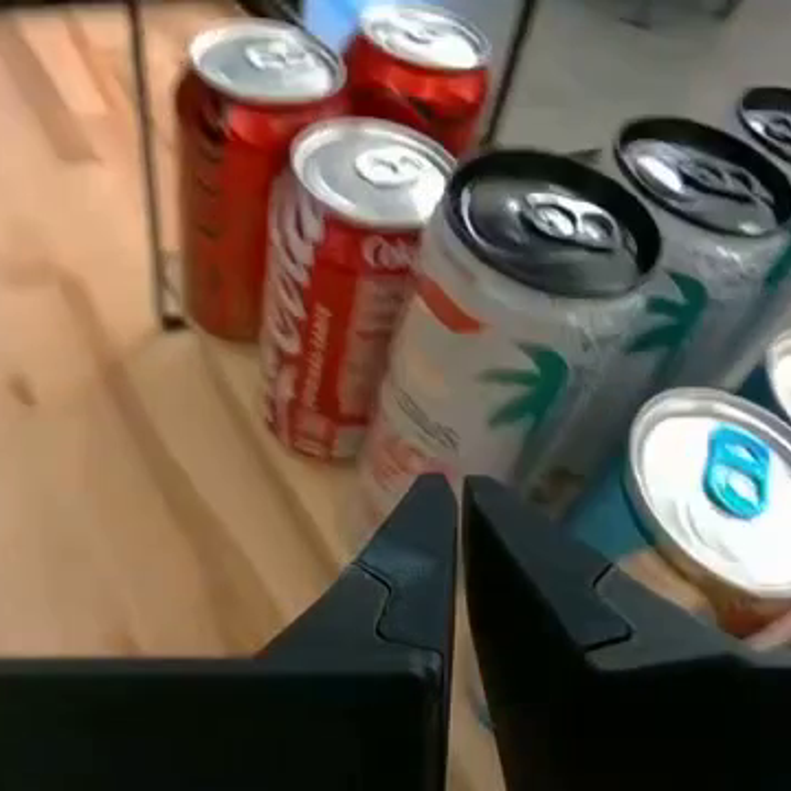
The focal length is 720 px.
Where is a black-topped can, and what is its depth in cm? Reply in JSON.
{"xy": [537, 253], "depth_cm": 16.1}
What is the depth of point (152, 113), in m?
0.503
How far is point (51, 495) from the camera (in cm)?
31.2
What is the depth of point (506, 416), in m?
0.181
